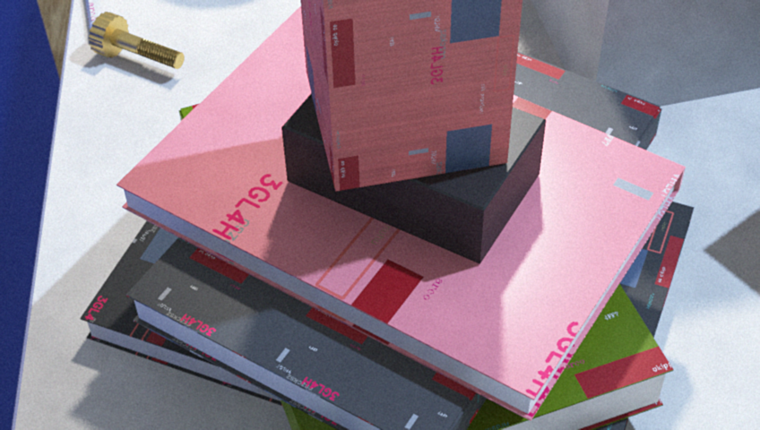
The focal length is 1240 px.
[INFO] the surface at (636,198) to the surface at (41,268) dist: 28.1 centimeters.
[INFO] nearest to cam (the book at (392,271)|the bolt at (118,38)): The book.
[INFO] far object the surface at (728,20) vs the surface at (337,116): The surface at (728,20).
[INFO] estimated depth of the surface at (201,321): 49.6 centimeters.
